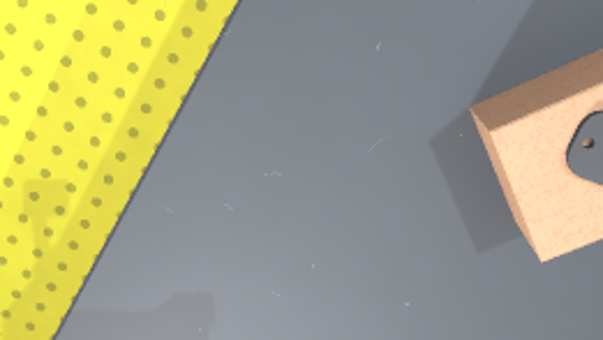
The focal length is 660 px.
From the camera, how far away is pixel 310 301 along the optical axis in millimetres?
309

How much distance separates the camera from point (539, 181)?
9.39 inches

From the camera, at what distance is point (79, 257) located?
1.27 metres

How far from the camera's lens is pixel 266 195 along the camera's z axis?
294mm
